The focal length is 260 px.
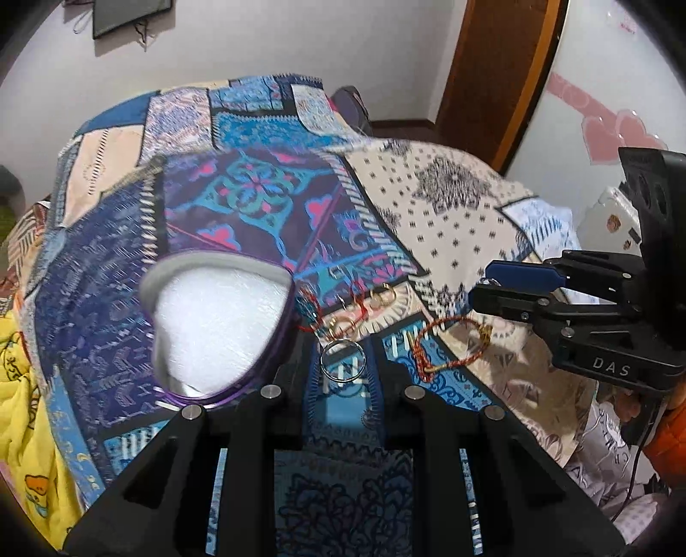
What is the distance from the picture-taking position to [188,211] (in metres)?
0.206

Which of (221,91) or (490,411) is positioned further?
(221,91)

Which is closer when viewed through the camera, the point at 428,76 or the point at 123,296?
the point at 123,296

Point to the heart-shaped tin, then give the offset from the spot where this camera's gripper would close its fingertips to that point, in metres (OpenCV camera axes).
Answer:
(274, 343), offset (-0.036, 0.000, 0.000)

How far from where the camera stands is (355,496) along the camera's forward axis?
0.099 metres

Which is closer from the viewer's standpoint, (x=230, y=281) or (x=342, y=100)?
(x=230, y=281)

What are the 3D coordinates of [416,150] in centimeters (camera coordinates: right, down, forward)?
(9.9, -17.4, 32.7)

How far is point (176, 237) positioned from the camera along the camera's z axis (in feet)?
0.638

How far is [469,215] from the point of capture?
0.240m

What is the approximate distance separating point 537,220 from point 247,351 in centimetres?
28.5

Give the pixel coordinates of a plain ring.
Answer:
[343, 361]

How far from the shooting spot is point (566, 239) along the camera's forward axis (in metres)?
0.214

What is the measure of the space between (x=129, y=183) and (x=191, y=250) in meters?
0.144

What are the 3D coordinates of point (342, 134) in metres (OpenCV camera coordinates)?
(-0.004, -0.332, 0.554)

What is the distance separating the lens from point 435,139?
1.873 m

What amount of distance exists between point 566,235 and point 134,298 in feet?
1.369

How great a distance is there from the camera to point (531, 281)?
0.470 feet

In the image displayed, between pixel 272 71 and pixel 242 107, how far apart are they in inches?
35.82

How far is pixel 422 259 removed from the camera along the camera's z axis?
0.775 ft
